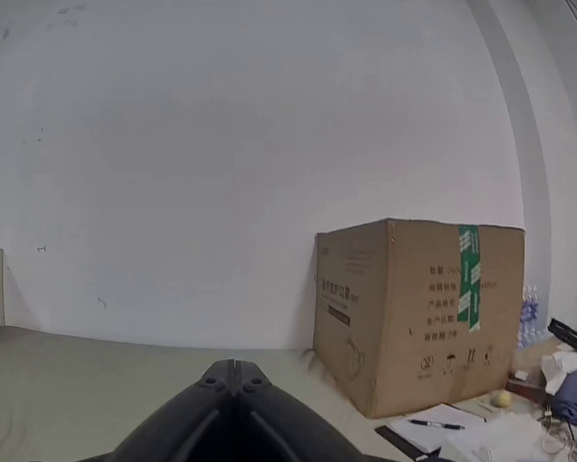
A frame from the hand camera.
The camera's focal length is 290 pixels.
**Question:** Check whether the spot at pixel 377,128 lies at a greater depth than the spot at pixel 224,411.
**Answer:** yes

**Question:** What depth would a depth sensor at the camera report for the spot at pixel 425,112? (Unit: centimetres)
**Answer:** Approximately 144.9 cm.

**Question:** what is distance of the spot at pixel 95,52 to the camera
(Unit: centimetres)
**Answer:** It's roughly 112.8 cm from the lens.

**Question:** the depth at the spot at pixel 20,297? (Unit: centimetres)
**Answer:** Roughly 96.6 cm.

**Question:** Work out how far the spot at pixel 274,139 is from the camera's viewpoint. (Unit: centimetres)
**Answer:** Around 126.7 cm.

**Question:** distance camera the spot at pixel 48,333
(Unit: centimetres)
**Answer:** Around 95.9 cm.

